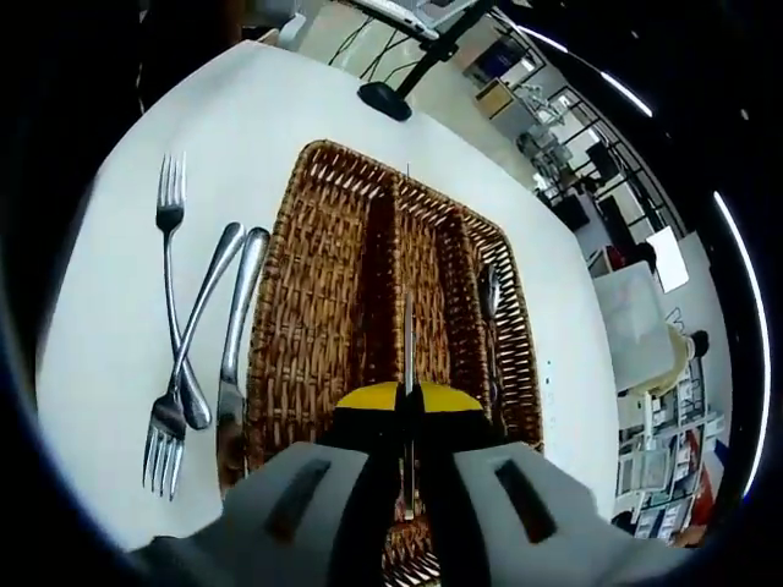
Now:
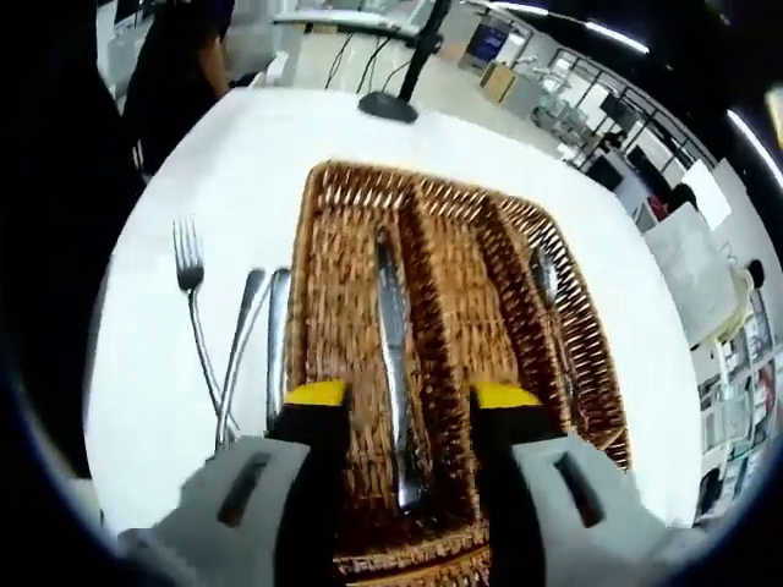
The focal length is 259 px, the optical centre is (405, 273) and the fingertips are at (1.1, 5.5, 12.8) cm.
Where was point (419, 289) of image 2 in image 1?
[377, 275]
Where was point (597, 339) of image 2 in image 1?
[527, 358]
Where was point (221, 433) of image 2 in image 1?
[176, 375]
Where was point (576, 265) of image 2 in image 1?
[520, 290]
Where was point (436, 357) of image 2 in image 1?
[383, 339]
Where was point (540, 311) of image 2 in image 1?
[479, 320]
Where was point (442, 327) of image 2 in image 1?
[393, 312]
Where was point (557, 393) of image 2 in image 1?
[482, 394]
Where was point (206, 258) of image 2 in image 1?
[186, 201]
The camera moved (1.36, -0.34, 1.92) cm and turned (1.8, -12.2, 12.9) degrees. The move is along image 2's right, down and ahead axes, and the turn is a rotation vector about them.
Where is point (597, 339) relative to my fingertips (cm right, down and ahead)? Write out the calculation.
Same point in image 1: (527, 358)
Lens distortion: too large to triangulate
Estimated depth ≈ 18.8 cm
Right of the camera ≈ 18.1 cm
Down from the camera ≈ 6.2 cm
Offset = (right, down, depth) - fingertips = (18.1, 6.2, 18.8) - (1.1, 5.5, 12.8) = (17.0, 0.7, 6.0) cm
Between the fingers? no
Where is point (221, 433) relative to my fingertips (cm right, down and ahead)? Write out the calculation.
Same point in image 1: (176, 375)
Lens distortion: noticeable, but triangulation still works here
Without the rotation = (176, 375) rotated by (-1.8, 12.2, -12.9) degrees = (281, 407)
Shift in x = 281 - 221 = 60 px
Pixels from centre = 281 - 405 = -124 px
Depth = (focal length × move right - pixels from centre × move ahead) / shift = (259 × 1.36 - (-124) × 1.92) / 60 = (352.24 - (-238.08)) / 60 = 590.32 / 60 = 9.8 cm
Right of the camera ≈ -10.5 cm
Down from the camera ≈ 9.3 cm
Offset = (right, down, depth) - fingertips = (-10.5, 9.3, 9.8) - (1.1, 5.5, 12.8) = (-11.6, 3.8, -3.0) cm
Between the fingers? no
